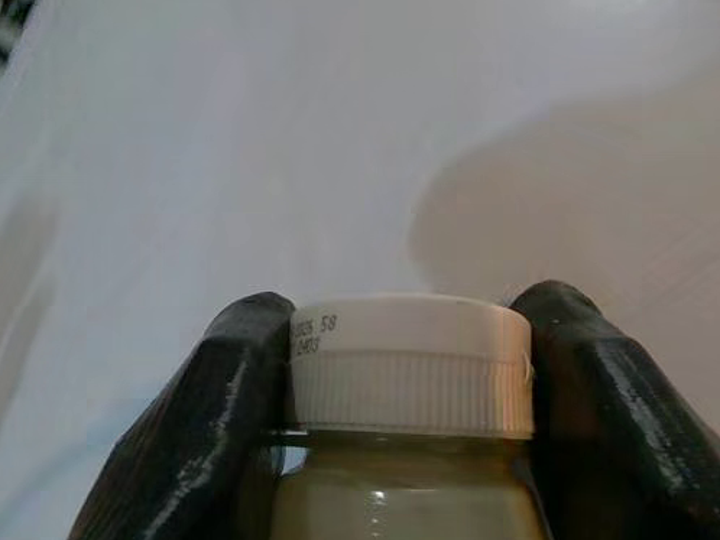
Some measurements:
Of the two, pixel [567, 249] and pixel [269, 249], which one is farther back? Pixel [269, 249]
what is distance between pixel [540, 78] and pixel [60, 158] Roughly 22.0 cm
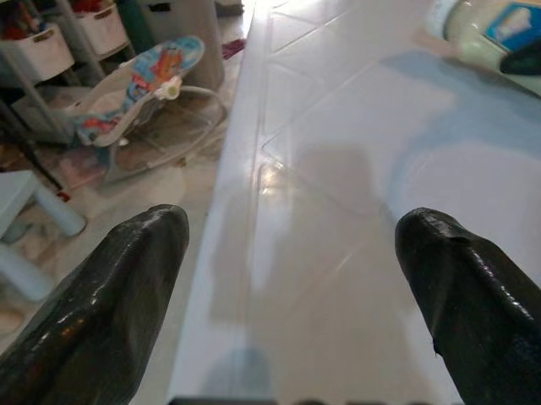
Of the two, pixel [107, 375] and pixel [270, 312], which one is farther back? Pixel [270, 312]
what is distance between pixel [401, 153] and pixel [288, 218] Roughly 10.2 cm
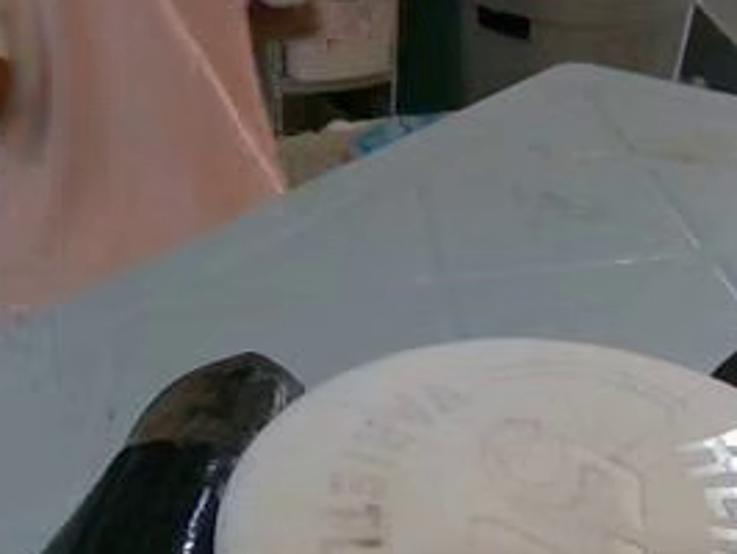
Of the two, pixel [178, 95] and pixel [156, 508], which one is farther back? Pixel [178, 95]
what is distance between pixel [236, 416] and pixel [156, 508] Roughly 1.1 cm
